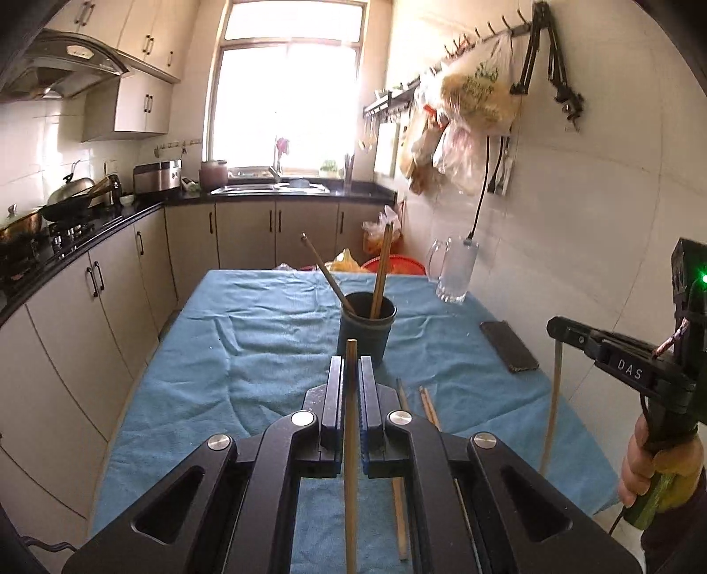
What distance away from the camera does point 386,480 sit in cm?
25.1

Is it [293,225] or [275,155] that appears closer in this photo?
[293,225]

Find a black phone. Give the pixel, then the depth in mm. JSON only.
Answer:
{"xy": [508, 347], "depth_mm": 486}

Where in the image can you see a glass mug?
(455, 274)

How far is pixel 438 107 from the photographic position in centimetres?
64.3

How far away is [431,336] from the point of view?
20.29 inches

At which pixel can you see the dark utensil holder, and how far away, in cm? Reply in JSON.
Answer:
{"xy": [367, 340], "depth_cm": 38.0}

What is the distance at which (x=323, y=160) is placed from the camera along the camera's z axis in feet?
6.388

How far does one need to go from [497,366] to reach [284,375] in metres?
0.378

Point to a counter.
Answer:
[110, 223]

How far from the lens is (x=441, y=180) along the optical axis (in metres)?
1.029

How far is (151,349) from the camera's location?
122.5 centimetres

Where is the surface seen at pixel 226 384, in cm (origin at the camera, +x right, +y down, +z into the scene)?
(-17.9, 12.9, 34.4)

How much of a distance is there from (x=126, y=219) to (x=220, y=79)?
4.755 ft

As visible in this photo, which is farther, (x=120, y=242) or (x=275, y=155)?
(x=275, y=155)

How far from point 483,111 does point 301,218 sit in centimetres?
118.1

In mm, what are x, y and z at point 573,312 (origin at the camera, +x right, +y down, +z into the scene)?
(501, 42, 461)

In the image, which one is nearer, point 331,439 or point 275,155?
point 331,439

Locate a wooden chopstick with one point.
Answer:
[350, 442]

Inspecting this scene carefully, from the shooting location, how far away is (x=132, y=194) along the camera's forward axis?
50.79 inches

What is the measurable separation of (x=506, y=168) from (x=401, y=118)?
1004 millimetres

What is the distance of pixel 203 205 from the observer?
136.6 cm
